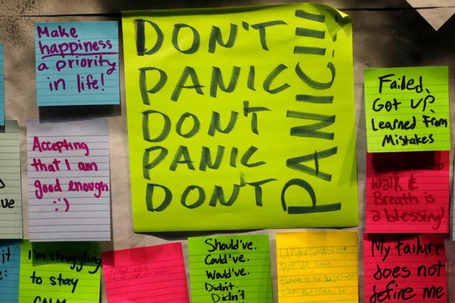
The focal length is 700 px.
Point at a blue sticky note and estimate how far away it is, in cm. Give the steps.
Location: (77, 63)
Endpoints: (72, 104), (82, 22)
Apparent size = √((82 − 72)² + (104 − 22)²) = 83 px
Actual size ≈ 10.2 cm
Distance from the camera = focal length × actual size / apparent size = 700 × 10.2 / 83 = 86.0 cm
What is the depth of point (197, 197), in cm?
87.5
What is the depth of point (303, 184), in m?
0.87
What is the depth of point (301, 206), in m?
0.87
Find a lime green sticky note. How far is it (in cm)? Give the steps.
Location: (240, 117)
Endpoints: (126, 77), (355, 158)
Apparent size = √((355 − 126)² + (158 − 77)²) = 243 px
Actual size ≈ 30.0 cm
Distance from the camera = focal length × actual size / apparent size = 700 × 30.0 / 243 = 86.4 cm
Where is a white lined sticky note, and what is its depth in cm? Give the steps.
Location: (68, 180)
Endpoints: (68, 122), (70, 240)
Apparent size = √((70 − 68)² + (240 − 122)²) = 118 px
Actual size ≈ 14.7 cm
Distance from the camera = focal length × actual size / apparent size = 700 × 14.7 / 118 = 87.2 cm
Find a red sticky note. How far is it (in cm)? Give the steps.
Location: (407, 191)
Endpoints: (366, 201), (449, 182)
Apparent size = √((449 − 366)² + (201 − 182)²) = 85 px
Actual size ≈ 10.5 cm
Distance from the camera = focal length × actual size / apparent size = 700 × 10.5 / 85 = 86.5 cm
